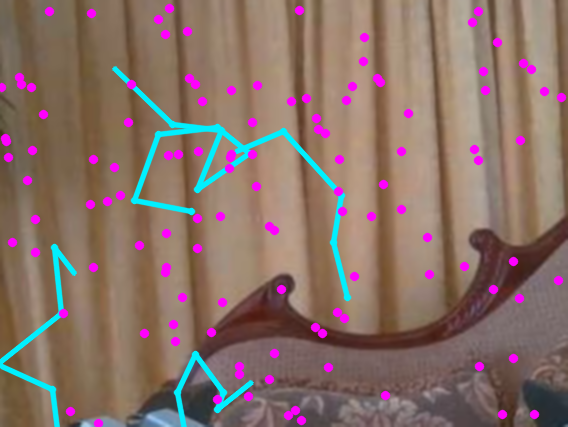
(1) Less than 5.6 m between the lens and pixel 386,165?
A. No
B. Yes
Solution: B
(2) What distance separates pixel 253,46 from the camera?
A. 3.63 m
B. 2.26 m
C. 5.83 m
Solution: B
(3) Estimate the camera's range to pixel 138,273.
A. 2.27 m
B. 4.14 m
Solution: A
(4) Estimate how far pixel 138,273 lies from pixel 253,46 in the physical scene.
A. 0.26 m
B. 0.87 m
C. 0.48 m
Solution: B
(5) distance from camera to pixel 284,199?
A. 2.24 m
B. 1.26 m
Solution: A
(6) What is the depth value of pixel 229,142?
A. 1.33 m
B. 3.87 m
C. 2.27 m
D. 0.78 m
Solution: C
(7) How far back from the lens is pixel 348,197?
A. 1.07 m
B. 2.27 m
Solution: B
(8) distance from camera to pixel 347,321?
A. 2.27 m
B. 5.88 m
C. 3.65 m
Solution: A
